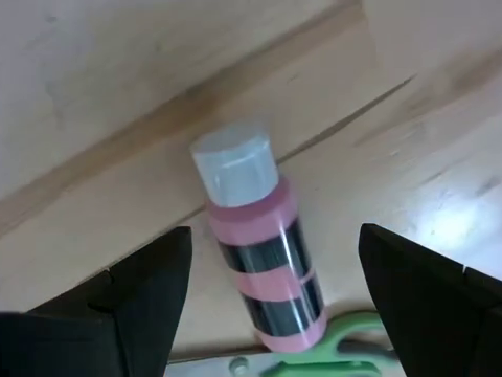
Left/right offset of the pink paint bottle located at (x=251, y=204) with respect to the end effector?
left: 1.1 cm
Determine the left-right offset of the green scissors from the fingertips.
right: 4.1 cm
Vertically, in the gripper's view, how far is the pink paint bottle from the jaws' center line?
up: 0.8 cm
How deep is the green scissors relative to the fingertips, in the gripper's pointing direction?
5.3 cm
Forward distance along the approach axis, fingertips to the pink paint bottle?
1.3 cm
